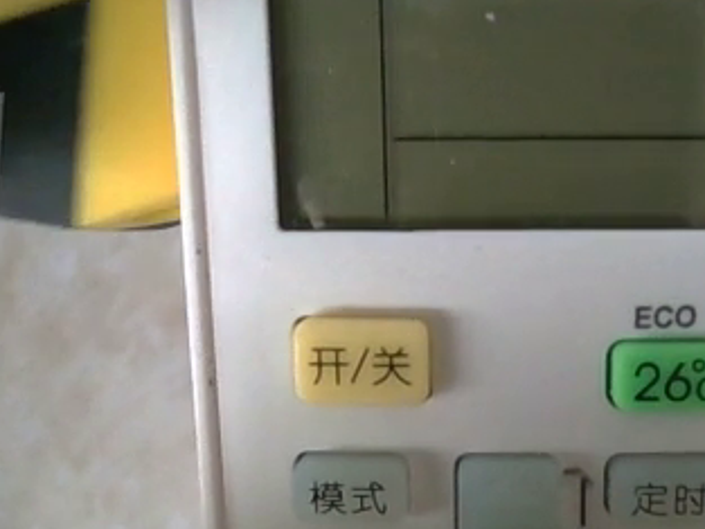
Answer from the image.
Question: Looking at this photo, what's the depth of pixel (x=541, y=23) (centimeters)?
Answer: 6.8

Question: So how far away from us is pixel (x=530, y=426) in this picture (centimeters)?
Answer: 7.2

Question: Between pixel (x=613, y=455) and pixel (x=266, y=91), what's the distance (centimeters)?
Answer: 4.1

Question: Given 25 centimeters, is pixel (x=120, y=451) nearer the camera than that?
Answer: No.

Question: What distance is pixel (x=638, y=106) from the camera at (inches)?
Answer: 2.7

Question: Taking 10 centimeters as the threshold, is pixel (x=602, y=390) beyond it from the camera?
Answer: No.

